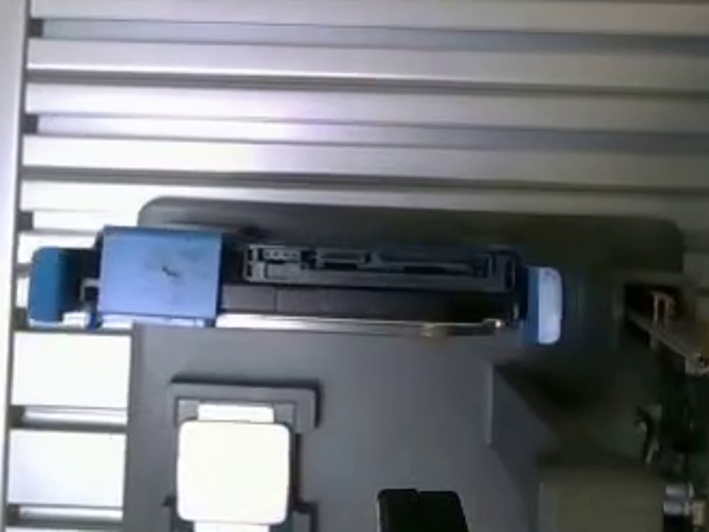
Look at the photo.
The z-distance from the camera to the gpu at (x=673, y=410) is 11 inches.
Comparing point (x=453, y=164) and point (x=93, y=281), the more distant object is point (x=453, y=164).
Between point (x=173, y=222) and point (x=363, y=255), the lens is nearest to point (x=363, y=255).
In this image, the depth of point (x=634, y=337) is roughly 12 inches.
